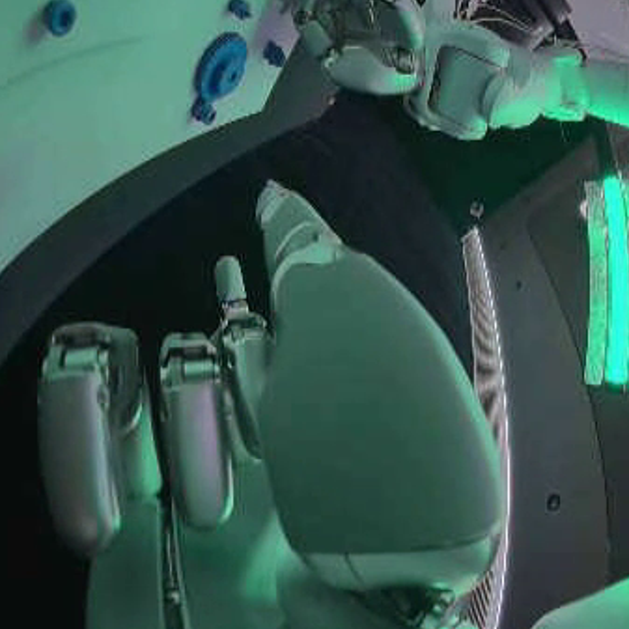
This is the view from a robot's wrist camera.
Prompt: Where along the depth axis is the surface at x=323, y=176, counting from the camera?
(A) 334 centimeters
(B) 132 centimeters
(C) 210 centimeters
Response: B

Prompt: How far does the surface at x=439, y=232 sit from the surface at x=439, y=292?
(A) 136 centimeters
(B) 65 centimeters
(C) 31 centimeters
Response: B

Prompt: What is the distance between the camera and the surface at x=439, y=232?
(A) 208 centimeters
(B) 429 centimeters
Response: A

Prompt: Does the surface at x=439, y=292 or the surface at x=167, y=118 sit farther from the camera?
(A) the surface at x=439, y=292
(B) the surface at x=167, y=118
Response: A

Prompt: The surface at x=460, y=187: how much farther than the surface at x=256, y=88?
(A) 200 centimeters
(B) 140 centimeters
Response: A

